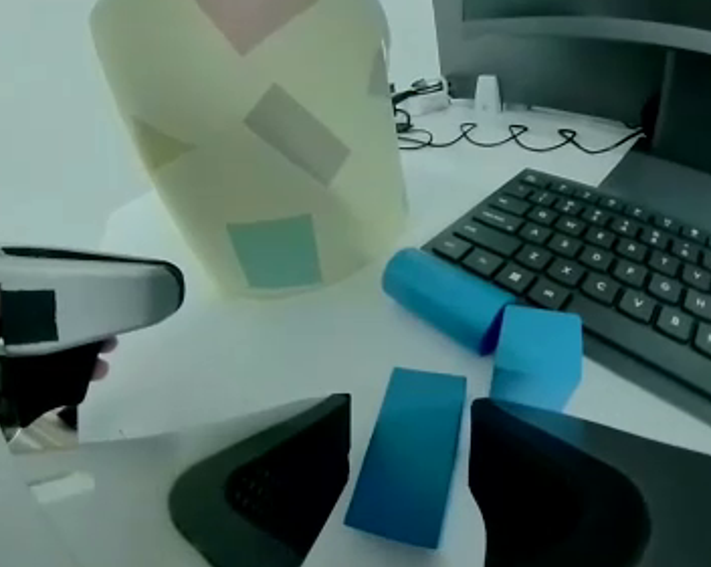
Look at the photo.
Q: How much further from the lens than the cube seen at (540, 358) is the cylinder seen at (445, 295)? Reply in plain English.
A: Depth difference is 3.9cm.
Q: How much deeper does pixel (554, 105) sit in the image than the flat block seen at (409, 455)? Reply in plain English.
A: Pixel (554, 105) is farther by 22.2cm.
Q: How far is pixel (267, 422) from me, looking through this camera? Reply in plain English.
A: Roughly 8.2cm from the viewpoint.
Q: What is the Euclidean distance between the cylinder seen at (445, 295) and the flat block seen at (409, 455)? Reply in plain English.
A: Roughly 6.5cm.
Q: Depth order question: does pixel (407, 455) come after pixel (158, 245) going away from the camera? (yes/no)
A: No
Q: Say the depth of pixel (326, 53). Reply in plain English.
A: Around 11.9cm.
